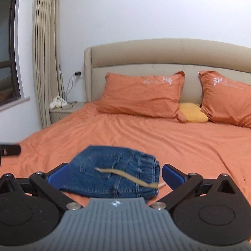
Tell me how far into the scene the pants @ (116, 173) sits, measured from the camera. Looks like 17.3 in.
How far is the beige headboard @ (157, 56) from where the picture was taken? Somewhere near 46.0 in.
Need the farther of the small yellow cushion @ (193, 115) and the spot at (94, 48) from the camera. Probably the spot at (94, 48).
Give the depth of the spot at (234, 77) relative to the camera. Its depth is about 36.9 in.
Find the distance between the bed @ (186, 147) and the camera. It's 25.1 in away.
